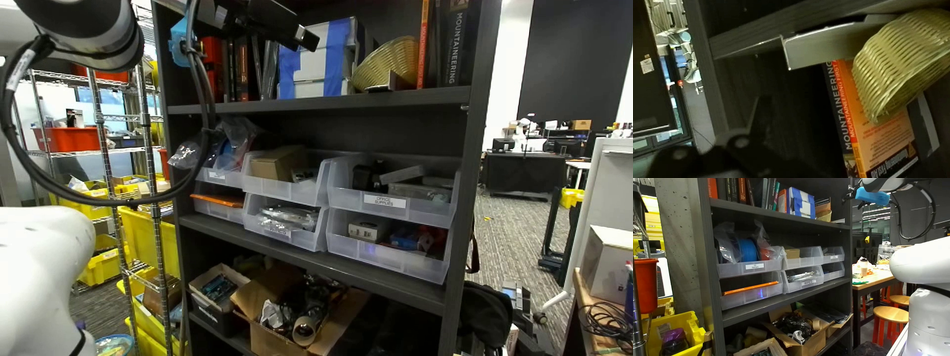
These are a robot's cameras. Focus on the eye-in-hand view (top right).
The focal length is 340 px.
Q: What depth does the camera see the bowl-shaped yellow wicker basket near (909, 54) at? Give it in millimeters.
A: approximately 309 mm
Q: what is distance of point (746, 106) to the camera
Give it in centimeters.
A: approximately 41.1 cm
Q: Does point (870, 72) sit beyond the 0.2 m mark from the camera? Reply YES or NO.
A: YES
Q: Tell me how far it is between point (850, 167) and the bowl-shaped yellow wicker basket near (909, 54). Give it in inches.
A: approximately 7.7 in
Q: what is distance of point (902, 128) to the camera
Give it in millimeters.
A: approximately 479 mm
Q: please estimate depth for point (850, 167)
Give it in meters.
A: approximately 0.444 m
